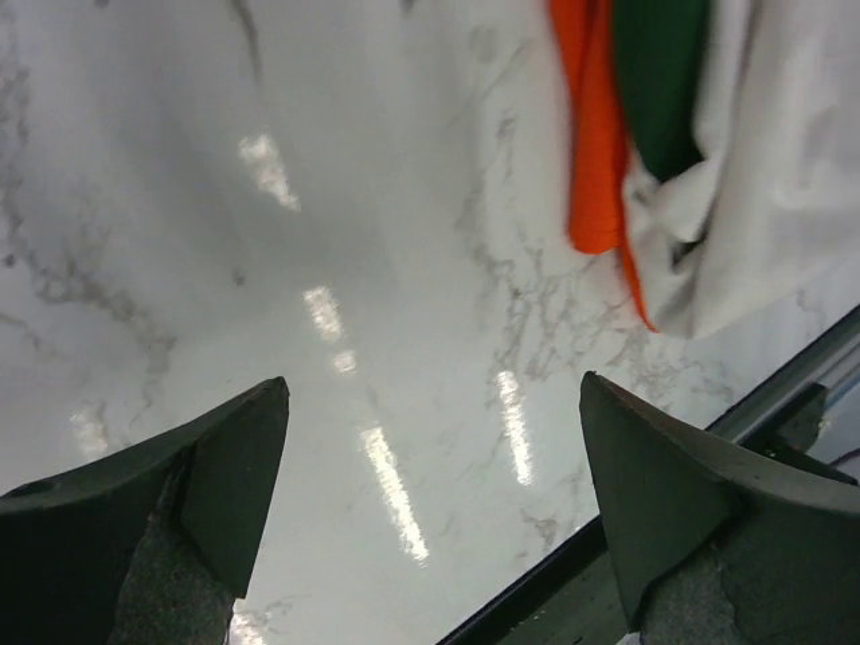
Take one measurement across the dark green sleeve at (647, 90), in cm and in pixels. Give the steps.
True span ≈ 2.6 cm
Edge pixels: (618, 90), (696, 90)
Span in pixels = 696 − 618 = 78 px
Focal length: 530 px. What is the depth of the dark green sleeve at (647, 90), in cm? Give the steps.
Depth = focal length × true span ÷ span in pixels = 530 × 2.6 ÷ 78 = 17.7 cm
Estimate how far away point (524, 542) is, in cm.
30.3
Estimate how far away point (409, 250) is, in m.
0.195
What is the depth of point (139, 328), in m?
0.155
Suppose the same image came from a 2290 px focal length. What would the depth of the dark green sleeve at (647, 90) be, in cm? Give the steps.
Depth = focal length × true span ÷ span in pixels = 2290 × 2.6 ÷ 78 = 76.3 cm
